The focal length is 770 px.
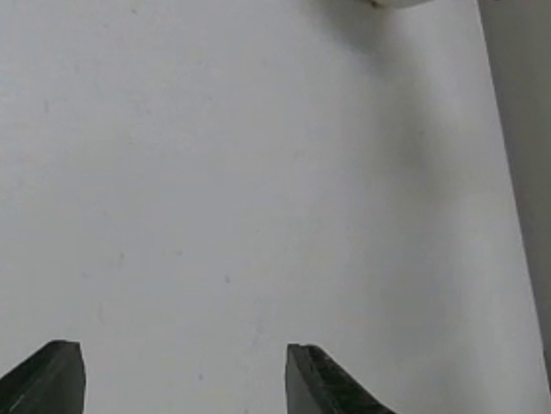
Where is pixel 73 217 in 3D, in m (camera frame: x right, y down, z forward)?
(-0.079, 0.004, 0.295)

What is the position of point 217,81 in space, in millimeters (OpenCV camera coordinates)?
(-29, -63, 389)

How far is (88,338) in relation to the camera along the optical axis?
0.289 m

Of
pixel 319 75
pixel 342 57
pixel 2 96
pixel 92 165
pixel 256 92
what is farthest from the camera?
pixel 342 57

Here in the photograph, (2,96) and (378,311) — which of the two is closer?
(2,96)

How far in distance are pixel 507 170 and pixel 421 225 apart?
0.690ft

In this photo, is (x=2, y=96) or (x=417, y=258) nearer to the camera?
(x=2, y=96)

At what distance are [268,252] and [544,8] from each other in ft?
1.672

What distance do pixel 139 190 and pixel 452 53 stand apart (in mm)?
411

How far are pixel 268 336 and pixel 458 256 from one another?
0.263 meters

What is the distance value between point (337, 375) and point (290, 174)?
30.9 centimetres

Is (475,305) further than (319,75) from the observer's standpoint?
Yes

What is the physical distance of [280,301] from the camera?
398 mm

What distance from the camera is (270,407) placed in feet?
1.229

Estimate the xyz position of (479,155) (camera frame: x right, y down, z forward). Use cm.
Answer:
(17.4, -4.3, 67.6)

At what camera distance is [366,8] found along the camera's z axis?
1.782ft

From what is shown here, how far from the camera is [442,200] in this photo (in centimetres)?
59.5

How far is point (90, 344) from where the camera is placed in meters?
0.290

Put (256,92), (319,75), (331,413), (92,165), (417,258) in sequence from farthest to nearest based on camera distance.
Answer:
(417,258) > (319,75) > (256,92) > (92,165) > (331,413)

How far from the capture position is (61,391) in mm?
125

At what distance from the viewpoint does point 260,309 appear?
0.383 m

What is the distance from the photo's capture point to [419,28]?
2.023ft

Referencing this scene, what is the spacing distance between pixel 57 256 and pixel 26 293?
0.021 meters
